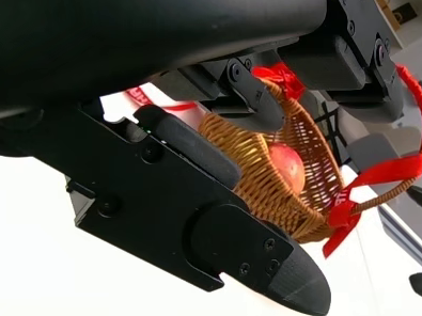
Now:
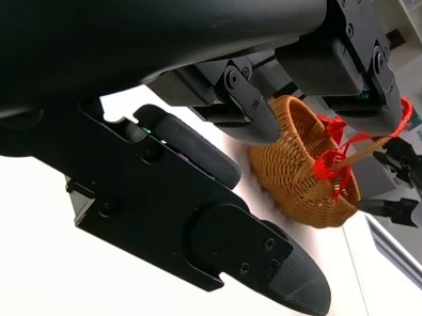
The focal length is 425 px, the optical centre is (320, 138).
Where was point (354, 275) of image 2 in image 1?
[361, 261]
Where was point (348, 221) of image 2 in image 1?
hidden
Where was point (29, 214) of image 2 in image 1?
[32, 211]
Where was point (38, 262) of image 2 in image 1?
[43, 262]
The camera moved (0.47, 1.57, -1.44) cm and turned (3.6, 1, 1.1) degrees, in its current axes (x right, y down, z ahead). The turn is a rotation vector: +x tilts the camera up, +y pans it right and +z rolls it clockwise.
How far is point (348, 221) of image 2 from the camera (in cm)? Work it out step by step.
Same point in image 1: hidden, so can't triangulate
Depth by eye ≈ 78.0 cm
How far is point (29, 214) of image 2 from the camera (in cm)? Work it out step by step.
Same point in image 1: (32, 211)
Lens distortion: small
With the camera's turn undone = (32, 211) rotated by (-3.6, -1, -1.1) degrees = (19, 246)
Disparity in y = 246 - 214 = 32 px
Pixels from centre = 246 - 138 = 108 px
Depth = (focal length · move down - pixels from centre · move ahead) / disparity = (425 · 1.57 - 108 · (-1.44)) / 32 = (667.25 - (-155.52)) / 32 = 822.77 / 32 = 25.7 cm
